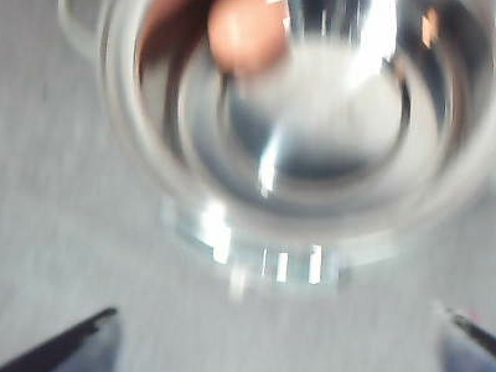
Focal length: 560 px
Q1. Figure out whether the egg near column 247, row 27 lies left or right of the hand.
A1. Left

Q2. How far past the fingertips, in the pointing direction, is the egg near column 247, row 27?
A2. 10.6 inches

